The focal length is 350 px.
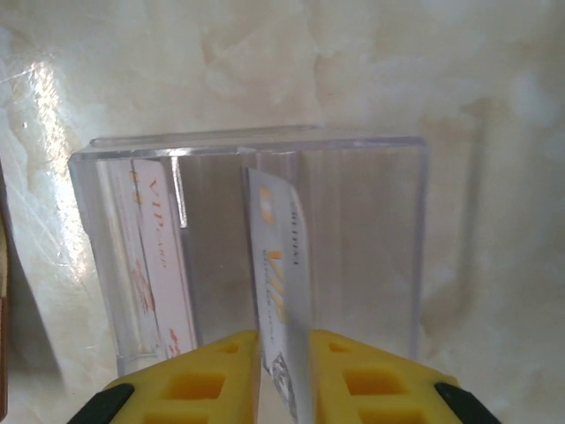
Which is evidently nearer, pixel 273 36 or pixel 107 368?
pixel 273 36

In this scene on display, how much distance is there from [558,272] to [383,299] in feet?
0.282

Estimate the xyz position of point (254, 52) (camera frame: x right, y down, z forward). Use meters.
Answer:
(-0.011, -0.065, 0.137)

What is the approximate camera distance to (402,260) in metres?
0.163

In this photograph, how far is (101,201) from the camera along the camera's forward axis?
15.2 centimetres

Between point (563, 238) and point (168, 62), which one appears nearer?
point (168, 62)

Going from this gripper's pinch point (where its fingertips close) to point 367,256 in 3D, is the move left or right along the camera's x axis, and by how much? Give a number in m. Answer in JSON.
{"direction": "right", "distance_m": 0.039}

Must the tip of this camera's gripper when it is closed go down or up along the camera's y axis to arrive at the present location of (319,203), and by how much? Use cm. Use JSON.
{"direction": "up", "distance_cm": 4.1}

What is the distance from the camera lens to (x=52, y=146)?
0.475 ft

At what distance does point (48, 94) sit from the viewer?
13.9 centimetres

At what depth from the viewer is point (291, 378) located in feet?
0.384

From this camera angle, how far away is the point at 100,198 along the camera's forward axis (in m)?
0.151

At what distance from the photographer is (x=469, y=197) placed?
0.156 meters

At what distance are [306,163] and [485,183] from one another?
0.081m

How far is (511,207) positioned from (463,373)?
0.091 m

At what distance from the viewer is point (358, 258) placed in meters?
0.162

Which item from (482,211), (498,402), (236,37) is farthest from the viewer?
(498,402)

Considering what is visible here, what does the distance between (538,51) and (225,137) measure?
0.435ft

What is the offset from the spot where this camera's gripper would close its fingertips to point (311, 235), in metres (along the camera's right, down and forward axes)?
(0.012, -0.026, 0.066)

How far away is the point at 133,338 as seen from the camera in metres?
0.171

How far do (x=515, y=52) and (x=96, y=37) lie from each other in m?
0.167

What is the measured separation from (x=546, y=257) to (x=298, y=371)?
0.135 meters

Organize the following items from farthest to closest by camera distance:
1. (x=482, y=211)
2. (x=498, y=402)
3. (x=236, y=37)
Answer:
(x=498, y=402), (x=482, y=211), (x=236, y=37)

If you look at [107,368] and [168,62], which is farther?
[107,368]

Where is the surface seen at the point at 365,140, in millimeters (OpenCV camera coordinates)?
(35, -32, 147)

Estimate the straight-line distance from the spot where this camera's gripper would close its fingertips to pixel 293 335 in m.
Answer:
0.018

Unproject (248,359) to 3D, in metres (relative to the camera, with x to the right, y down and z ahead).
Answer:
(-0.007, 0.031, 0.074)
